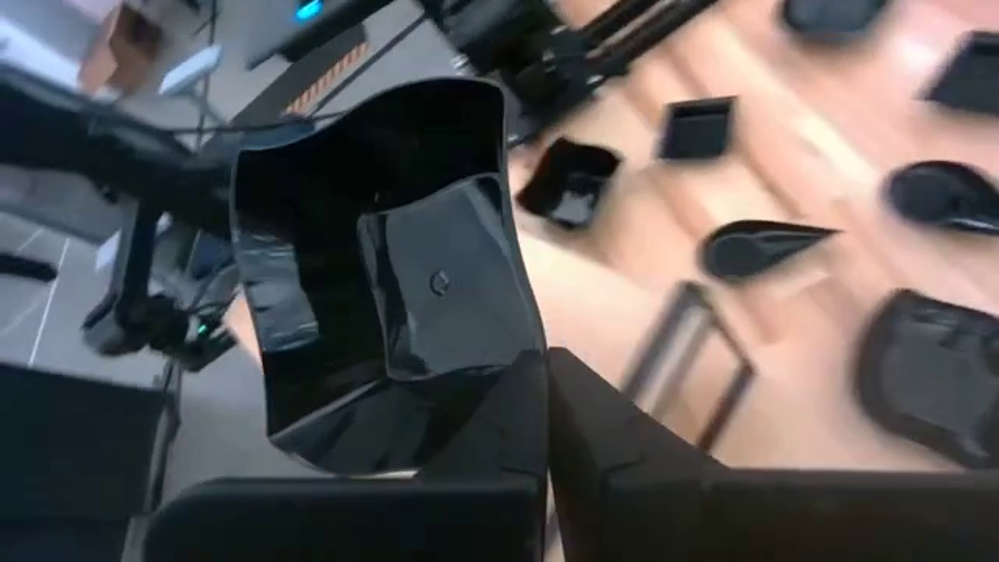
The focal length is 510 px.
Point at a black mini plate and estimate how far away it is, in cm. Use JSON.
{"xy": [698, 117], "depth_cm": 45.7}
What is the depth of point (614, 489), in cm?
6.2
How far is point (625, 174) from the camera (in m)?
0.49
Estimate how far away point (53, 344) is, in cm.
305.3
